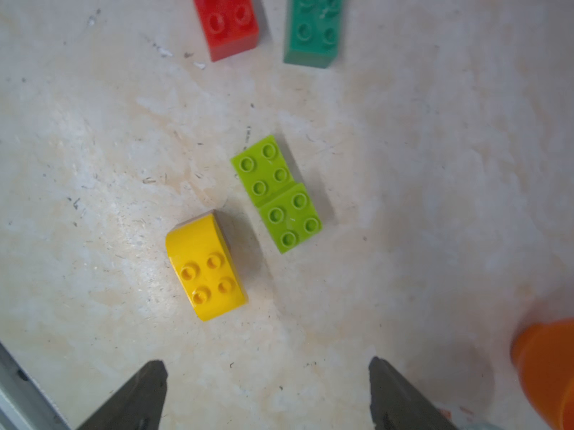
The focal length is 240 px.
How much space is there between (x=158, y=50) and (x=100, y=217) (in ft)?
0.361

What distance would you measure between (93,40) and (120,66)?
18 mm

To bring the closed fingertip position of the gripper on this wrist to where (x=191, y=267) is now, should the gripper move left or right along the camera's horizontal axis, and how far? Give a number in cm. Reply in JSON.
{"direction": "left", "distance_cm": 5.2}

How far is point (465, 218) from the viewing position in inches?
8.56

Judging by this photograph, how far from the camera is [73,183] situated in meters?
0.153

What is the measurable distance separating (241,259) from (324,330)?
94 millimetres

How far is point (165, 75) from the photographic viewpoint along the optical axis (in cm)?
15.5

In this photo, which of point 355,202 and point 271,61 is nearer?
point 271,61

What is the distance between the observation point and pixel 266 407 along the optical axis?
210 millimetres

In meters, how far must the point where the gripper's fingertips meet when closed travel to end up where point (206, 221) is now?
0.087

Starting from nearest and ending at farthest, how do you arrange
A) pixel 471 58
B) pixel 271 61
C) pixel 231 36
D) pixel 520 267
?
pixel 231 36, pixel 271 61, pixel 471 58, pixel 520 267

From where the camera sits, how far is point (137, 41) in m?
0.149

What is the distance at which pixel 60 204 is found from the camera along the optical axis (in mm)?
153

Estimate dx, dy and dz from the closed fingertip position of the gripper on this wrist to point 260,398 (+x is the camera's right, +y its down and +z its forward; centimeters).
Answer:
(-1.7, 9.8, 11.5)

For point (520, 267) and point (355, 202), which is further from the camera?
point (520, 267)

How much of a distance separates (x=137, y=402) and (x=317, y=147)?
0.166 meters

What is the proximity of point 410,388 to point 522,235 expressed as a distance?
0.234m

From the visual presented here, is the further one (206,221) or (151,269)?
(151,269)

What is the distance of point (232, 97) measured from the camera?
0.165m

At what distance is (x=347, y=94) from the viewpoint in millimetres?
181

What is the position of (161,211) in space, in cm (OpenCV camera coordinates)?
(-9.0, -0.2, 16.7)

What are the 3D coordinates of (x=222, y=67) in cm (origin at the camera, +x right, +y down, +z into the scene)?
(-4.3, -9.0, 16.1)

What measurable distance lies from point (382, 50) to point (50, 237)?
26.2cm

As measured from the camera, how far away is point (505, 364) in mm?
256

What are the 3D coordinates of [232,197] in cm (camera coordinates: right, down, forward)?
(-4.1, -1.2, 17.6)

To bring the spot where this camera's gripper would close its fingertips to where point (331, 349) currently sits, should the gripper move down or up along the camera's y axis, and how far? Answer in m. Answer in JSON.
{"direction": "down", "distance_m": 0.056}

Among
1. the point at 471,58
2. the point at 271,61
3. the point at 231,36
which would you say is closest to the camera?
the point at 231,36
